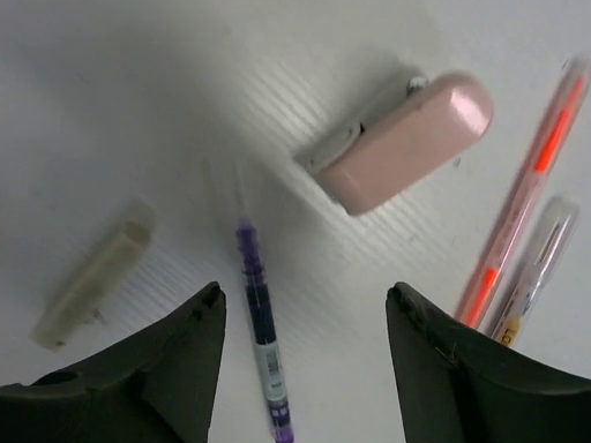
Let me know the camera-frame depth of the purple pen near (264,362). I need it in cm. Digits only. 20.0
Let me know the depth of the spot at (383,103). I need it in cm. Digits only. 18.1
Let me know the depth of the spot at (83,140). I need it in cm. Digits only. 16.7
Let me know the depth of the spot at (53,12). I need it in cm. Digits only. 15.4
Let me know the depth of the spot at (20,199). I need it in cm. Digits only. 16.8
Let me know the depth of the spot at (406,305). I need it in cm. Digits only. 11.8
